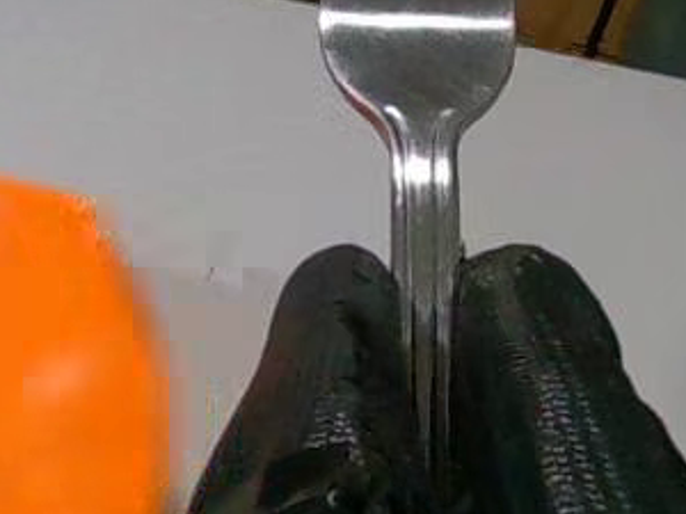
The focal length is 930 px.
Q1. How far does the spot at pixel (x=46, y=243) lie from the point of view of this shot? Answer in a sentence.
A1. From where the picture was taken, the spot at pixel (x=46, y=243) is about 267 mm away.

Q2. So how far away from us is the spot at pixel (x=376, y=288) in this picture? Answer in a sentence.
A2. The spot at pixel (x=376, y=288) has a depth from the camera of 88 mm.

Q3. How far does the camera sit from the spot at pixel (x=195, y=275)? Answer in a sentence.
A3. Measured from the camera, the spot at pixel (x=195, y=275) is 341 mm away.

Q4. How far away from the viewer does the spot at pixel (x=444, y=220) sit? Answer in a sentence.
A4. The spot at pixel (x=444, y=220) is at a depth of 104 mm.

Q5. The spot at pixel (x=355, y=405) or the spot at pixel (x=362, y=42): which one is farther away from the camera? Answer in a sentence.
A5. In terms of distance to the camera, between the spot at pixel (x=355, y=405) and the spot at pixel (x=362, y=42) the larger belongs to the spot at pixel (x=362, y=42).

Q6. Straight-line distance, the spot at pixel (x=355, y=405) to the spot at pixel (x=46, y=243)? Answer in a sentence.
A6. The spot at pixel (x=355, y=405) and the spot at pixel (x=46, y=243) sit about 217 mm from each other.

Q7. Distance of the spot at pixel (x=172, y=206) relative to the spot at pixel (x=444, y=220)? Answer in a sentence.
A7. The actual distance between the spot at pixel (x=444, y=220) and the spot at pixel (x=172, y=206) is close to 280 mm.

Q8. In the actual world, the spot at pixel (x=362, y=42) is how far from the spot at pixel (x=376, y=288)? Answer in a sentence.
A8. The estimated distance from the spot at pixel (x=376, y=288) to the spot at pixel (x=362, y=42) is 42 mm.

